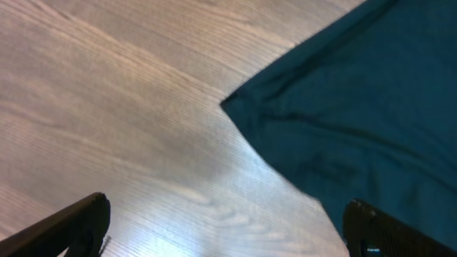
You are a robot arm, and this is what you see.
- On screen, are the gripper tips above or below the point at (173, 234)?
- In the shot, the gripper tips are above the point at (173, 234).
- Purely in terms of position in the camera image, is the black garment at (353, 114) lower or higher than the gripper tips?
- The black garment at (353, 114) is higher in the camera image.
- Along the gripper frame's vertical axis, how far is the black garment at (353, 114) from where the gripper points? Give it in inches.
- In the gripper's frame, the vertical correction needed to align with the black garment at (353, 114) is 3.9 inches down.
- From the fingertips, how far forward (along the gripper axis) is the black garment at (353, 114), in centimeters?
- Along the tool axis, the black garment at (353, 114) sits beyond the tool tip by 29.6 centimeters.
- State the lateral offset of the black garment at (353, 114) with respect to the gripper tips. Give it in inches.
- Compared with the fingertips, the black garment at (353, 114) sits off to the side by 8.0 inches to the right.
